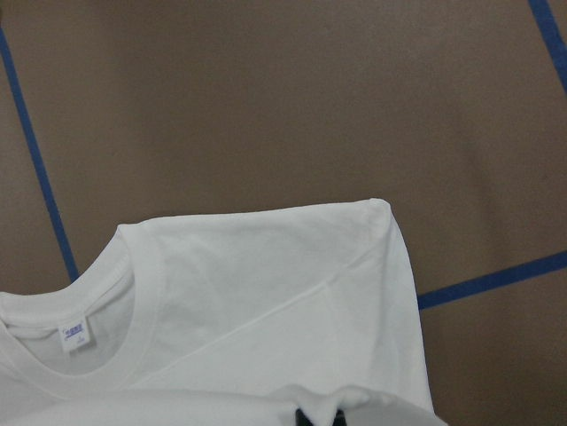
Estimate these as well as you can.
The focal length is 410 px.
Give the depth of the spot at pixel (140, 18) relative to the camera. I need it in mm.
333 millimeters.
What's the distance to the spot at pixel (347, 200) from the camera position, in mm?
291 millimeters.
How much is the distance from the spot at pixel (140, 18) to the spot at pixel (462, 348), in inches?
13.7 inches.
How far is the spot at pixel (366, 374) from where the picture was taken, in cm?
28.5 centimeters.
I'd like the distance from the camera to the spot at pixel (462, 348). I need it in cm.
27.3 centimeters.
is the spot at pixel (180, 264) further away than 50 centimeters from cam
No.
